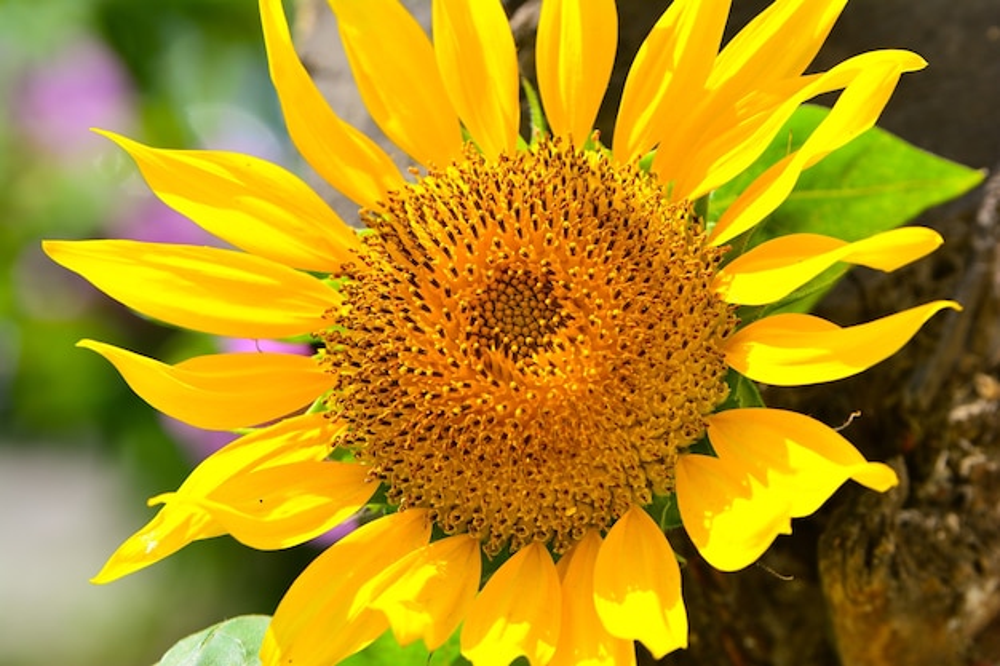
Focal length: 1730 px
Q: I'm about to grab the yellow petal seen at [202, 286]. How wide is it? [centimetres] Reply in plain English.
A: The yellow petal seen at [202, 286] measures 2.0 centimeters across.
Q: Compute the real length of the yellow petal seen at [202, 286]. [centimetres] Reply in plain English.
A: The maximum extent of the yellow petal seen at [202, 286] is roughly 7.1 centimeters.
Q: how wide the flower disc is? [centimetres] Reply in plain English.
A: Edge to edge, the flower disc spans 9.4 centimeters.
